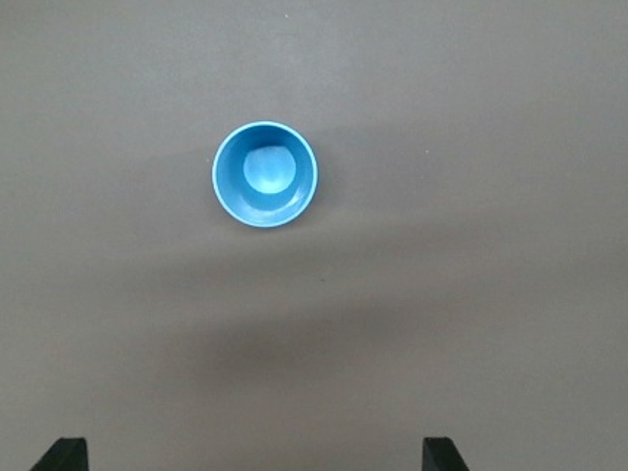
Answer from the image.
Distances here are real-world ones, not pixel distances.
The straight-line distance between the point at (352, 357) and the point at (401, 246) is 12.1 centimeters.
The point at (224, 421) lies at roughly 56.9 centimeters from the camera.
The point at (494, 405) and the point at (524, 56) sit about 34.1 centimeters from each other.
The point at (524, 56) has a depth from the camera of 52.3 centimeters.
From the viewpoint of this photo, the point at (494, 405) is 57.9 centimeters away.
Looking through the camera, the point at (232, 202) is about 48.9 centimeters away.
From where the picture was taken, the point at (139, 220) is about 53.1 centimeters away.
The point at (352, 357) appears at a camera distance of 56.3 centimeters.
